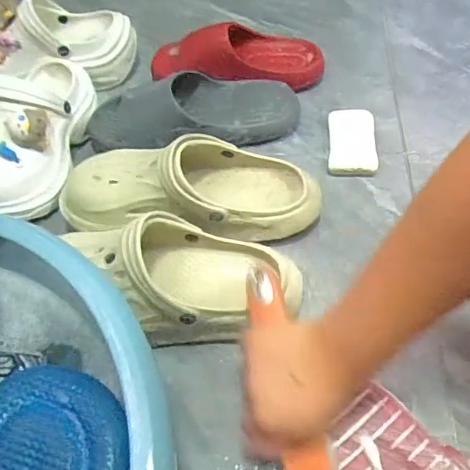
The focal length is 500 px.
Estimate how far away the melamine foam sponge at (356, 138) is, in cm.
64.6
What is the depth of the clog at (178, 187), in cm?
56.5
